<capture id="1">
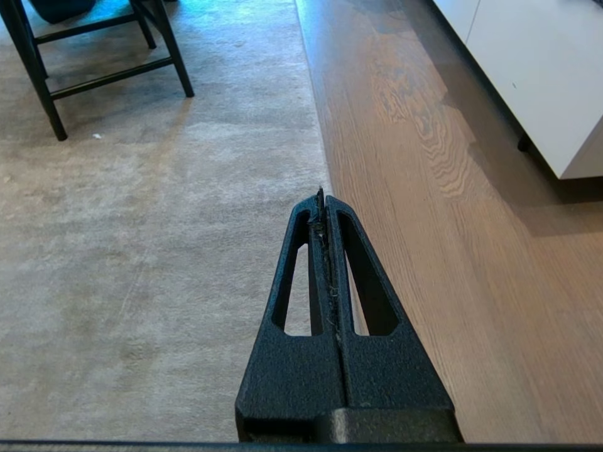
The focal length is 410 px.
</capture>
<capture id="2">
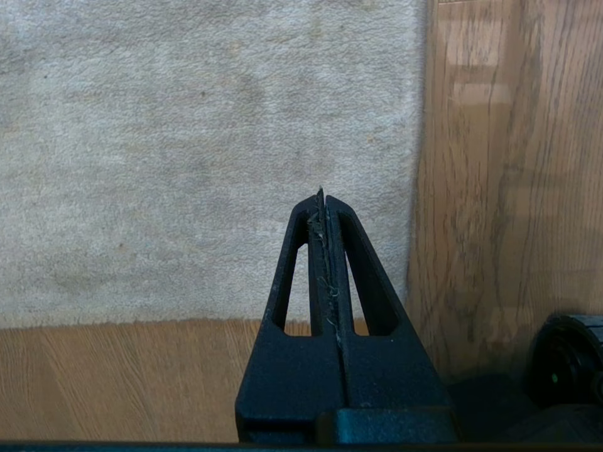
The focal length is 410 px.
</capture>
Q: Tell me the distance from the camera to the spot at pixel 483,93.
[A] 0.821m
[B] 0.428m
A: B
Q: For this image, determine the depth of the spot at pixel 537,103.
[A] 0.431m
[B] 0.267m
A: A
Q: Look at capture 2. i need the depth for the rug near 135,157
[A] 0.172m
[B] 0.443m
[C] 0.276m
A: B
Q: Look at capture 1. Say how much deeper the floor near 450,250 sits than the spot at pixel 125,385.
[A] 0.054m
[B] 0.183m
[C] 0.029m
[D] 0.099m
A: B
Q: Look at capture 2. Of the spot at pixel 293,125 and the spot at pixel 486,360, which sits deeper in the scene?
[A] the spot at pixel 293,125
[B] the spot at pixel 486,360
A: B
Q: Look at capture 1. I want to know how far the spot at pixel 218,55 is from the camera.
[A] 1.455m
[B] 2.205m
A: A
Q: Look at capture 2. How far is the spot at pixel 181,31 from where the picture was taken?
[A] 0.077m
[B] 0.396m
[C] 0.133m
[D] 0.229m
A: B
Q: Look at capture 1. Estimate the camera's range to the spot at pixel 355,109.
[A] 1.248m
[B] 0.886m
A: A
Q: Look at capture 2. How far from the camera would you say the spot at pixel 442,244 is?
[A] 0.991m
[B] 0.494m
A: B
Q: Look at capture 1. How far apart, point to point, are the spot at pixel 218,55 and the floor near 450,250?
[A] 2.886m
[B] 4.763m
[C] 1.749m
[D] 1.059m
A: D
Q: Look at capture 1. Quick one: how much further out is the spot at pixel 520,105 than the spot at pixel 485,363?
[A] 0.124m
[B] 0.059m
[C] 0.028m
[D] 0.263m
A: D
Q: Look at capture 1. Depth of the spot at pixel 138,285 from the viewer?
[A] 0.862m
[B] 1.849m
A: A
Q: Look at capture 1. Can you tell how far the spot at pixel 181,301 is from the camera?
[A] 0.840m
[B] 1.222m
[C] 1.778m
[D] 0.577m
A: A
